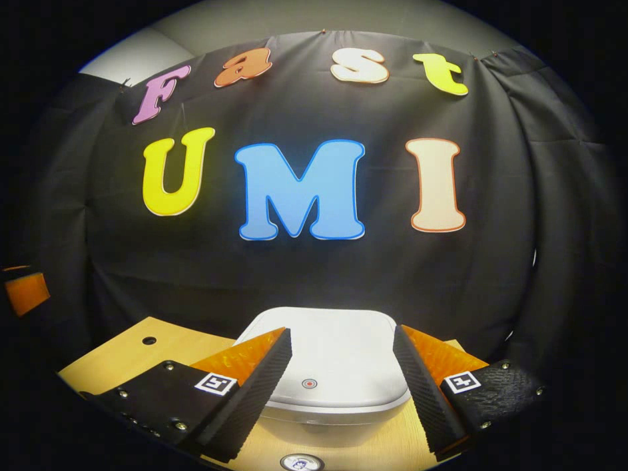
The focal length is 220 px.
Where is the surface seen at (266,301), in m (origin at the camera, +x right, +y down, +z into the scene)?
(-0.144, 0.214, 0.583)

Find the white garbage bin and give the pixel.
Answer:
(330, 356)

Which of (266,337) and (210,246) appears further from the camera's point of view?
(210,246)

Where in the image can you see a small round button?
(308,382)

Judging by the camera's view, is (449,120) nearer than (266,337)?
No

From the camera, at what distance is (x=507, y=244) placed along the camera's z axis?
463 mm

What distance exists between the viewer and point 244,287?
1.918ft

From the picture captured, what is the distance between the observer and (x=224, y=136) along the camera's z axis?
0.525 meters

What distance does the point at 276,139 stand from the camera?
51.8 cm

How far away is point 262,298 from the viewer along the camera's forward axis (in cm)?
58.3

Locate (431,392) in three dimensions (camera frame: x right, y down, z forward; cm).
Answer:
(4.6, 7.6, 5.5)

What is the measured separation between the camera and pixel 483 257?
490 millimetres

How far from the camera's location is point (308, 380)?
0.166 meters

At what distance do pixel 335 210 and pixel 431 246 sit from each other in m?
0.285

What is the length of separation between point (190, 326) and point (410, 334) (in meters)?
0.774

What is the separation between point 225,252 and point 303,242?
0.761ft

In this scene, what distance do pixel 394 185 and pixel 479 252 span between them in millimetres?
348

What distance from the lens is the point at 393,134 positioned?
48.5 cm

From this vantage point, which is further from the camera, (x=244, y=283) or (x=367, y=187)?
(x=244, y=283)
